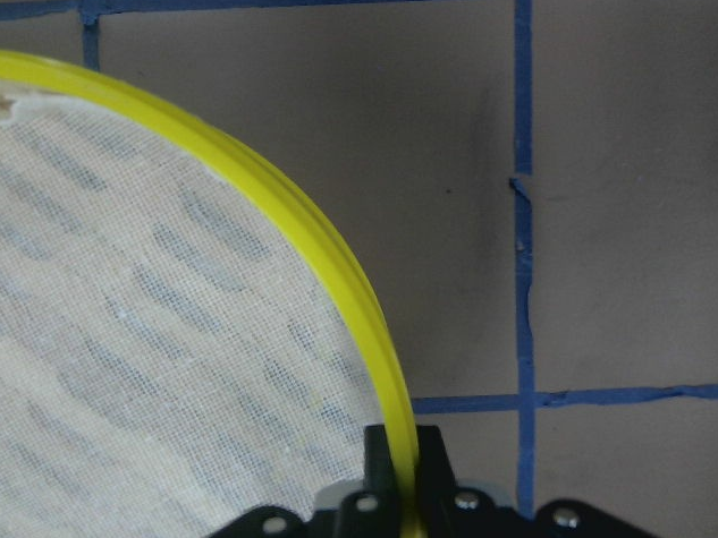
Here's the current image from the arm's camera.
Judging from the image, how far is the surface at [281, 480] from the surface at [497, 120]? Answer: 225 millimeters
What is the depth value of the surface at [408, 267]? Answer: 306 millimeters
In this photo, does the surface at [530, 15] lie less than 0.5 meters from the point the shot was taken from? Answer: yes
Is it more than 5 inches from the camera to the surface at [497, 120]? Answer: yes
